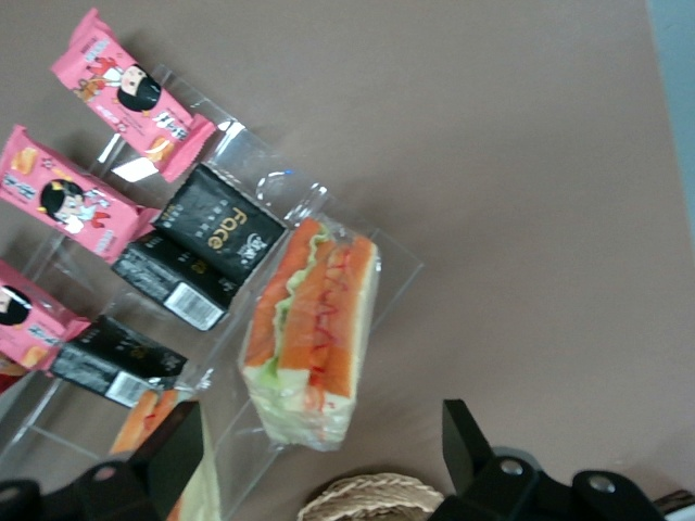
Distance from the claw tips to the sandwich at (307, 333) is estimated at 3.1 cm.
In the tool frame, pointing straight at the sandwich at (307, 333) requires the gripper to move up.
